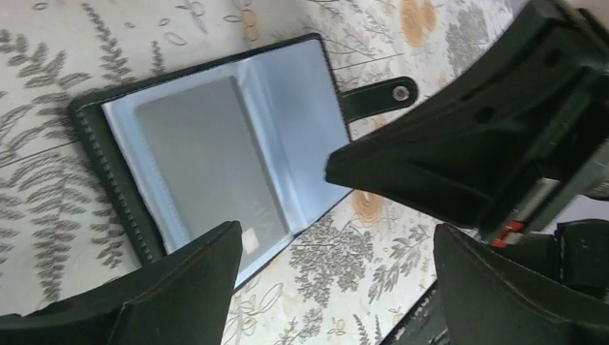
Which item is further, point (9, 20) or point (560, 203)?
point (560, 203)

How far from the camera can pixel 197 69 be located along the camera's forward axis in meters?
0.190

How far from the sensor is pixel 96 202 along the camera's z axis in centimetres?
16.3

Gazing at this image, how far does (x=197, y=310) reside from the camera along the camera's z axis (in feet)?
0.348

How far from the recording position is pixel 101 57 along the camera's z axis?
0.167 metres

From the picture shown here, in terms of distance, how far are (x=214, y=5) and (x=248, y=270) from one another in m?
0.129

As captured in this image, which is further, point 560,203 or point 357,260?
point 357,260

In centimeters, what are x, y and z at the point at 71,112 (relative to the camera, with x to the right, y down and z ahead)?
(-8.2, -2.1, 15.5)

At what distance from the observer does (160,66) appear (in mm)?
184

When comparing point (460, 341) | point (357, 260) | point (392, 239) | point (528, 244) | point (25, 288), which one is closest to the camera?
point (460, 341)

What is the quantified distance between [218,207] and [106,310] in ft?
0.383

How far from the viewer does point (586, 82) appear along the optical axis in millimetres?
141

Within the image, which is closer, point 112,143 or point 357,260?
point 112,143

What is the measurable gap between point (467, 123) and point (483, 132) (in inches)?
0.41

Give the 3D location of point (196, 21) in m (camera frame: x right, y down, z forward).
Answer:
(-0.050, -0.070, 0.199)

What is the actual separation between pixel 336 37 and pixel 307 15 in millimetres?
29

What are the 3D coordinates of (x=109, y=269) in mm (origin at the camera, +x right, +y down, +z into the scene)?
(-74, 37, 165)

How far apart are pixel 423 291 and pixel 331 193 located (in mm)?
165

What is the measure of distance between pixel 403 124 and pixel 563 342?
14.1 centimetres

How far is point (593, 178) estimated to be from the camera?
162 millimetres

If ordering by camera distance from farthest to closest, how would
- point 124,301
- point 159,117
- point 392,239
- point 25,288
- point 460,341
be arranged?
point 392,239
point 159,117
point 25,288
point 460,341
point 124,301

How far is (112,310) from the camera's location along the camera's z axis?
0.073 meters

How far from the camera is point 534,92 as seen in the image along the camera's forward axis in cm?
15.0
